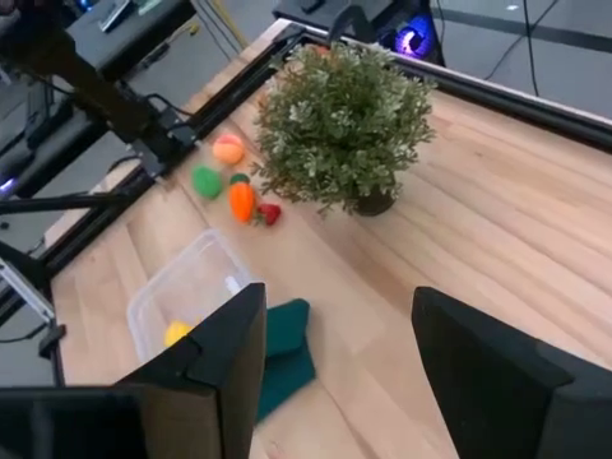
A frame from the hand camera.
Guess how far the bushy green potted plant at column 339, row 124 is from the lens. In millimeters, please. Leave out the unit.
392

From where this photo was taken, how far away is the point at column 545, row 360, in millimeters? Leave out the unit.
69

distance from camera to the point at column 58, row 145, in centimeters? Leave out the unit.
106.1

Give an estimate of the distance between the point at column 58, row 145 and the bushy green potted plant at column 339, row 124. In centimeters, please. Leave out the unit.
95.9

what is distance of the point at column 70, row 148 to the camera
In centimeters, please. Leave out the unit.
107.2

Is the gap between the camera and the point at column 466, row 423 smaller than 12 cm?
Yes.

